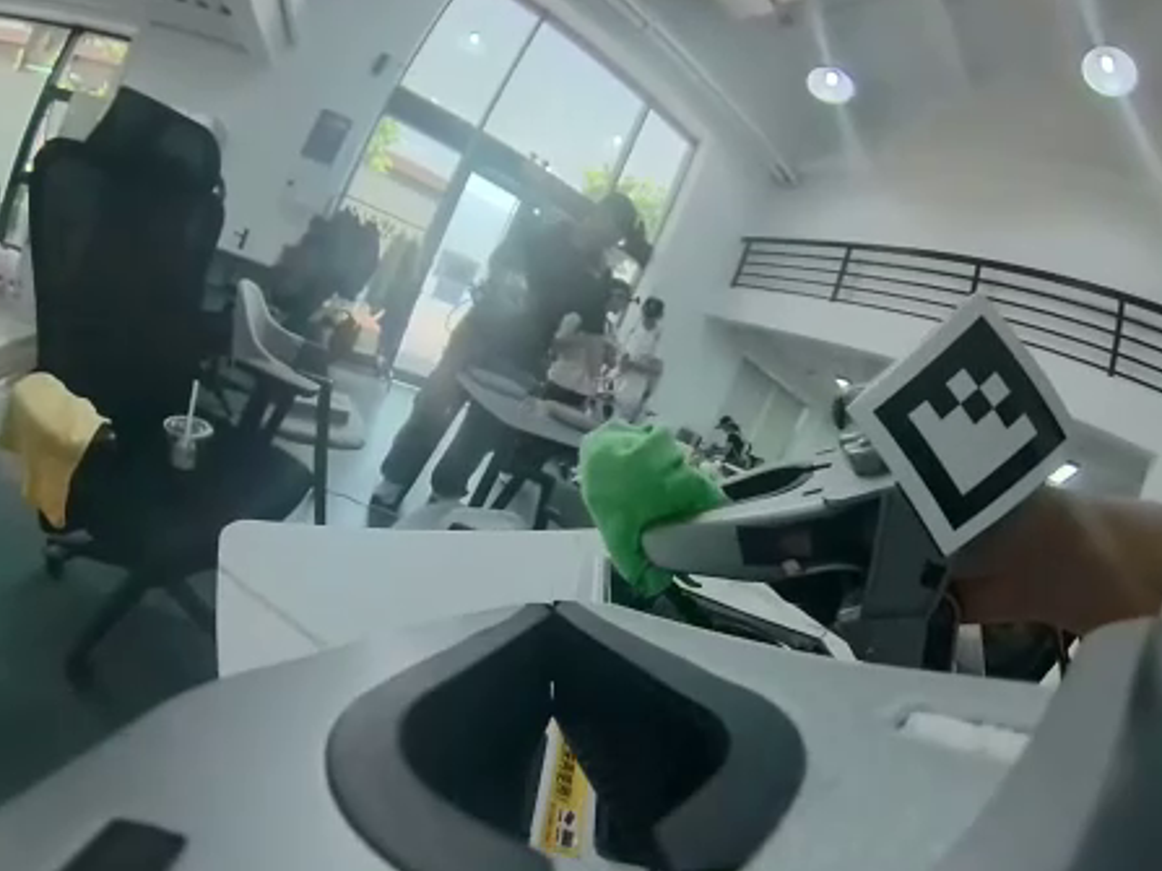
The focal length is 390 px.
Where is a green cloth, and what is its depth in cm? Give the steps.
Position in the image: (640, 482)
Endpoints: (602, 534), (685, 459)
Size in the image = sqrt((685 - 602)^2 + (534 - 459)^2) = 112 px
Physical size ≈ 6.1 cm
Distance = focal length * physical size / size in the image = 390 * 6.1 / 112 = 21.2 cm
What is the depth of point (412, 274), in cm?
319.8
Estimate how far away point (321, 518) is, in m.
1.117
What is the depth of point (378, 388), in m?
3.276
